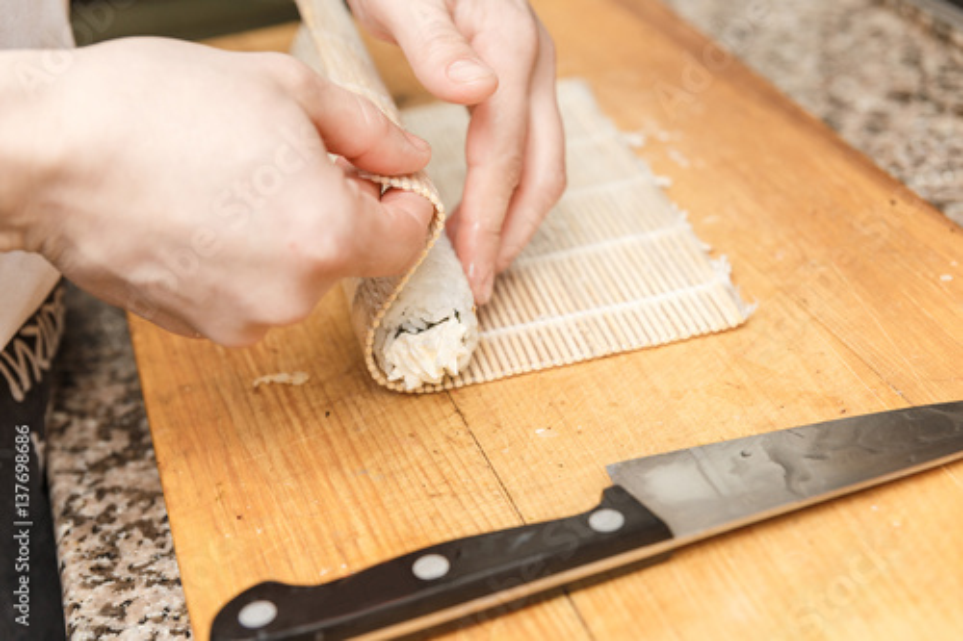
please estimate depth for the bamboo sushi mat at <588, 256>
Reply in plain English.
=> It's roughly 56.2 centimetres from the lens.
